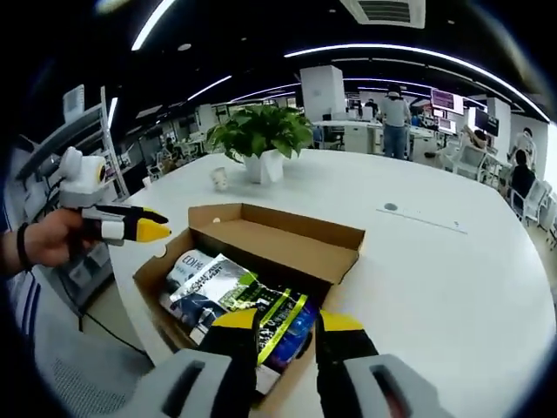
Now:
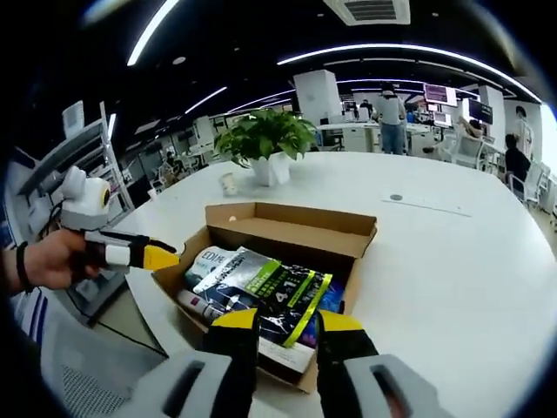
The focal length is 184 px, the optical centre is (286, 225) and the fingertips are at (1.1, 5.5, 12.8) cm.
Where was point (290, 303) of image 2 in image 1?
[261, 323]
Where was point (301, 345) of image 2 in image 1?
[267, 367]
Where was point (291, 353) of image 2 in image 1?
[257, 374]
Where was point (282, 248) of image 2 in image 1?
[260, 261]
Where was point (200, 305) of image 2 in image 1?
[177, 312]
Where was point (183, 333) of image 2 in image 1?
[164, 339]
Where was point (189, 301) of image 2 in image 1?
[168, 306]
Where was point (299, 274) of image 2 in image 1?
[274, 292]
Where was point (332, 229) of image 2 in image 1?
[319, 239]
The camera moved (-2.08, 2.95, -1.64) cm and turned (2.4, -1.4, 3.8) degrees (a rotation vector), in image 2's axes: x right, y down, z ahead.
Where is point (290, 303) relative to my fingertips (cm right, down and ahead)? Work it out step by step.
Match in image 1: (261, 323)
Lens distortion: too large to triangulate
Estimated depth ≈ 19.5 cm
Right of the camera ≈ 0.4 cm
Down from the camera ≈ 8.8 cm
Offset = (right, down, depth) - fingertips = (0.4, 8.8, 19.5) - (1.1, 5.5, 12.8) = (-0.7, 3.3, 6.7) cm
Between the fingers? no
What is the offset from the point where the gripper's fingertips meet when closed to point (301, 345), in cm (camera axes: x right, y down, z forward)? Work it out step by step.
Match in image 1: (267, 367)
Lens distortion: too large to triangulate
Estimated depth ≈ 14.8 cm
Right of the camera ≈ 1.4 cm
Down from the camera ≈ 11.4 cm
Offset = (right, down, depth) - fingertips = (1.4, 11.4, 14.8) - (1.1, 5.5, 12.8) = (0.3, 5.9, 2.0) cm
Between the fingers? no
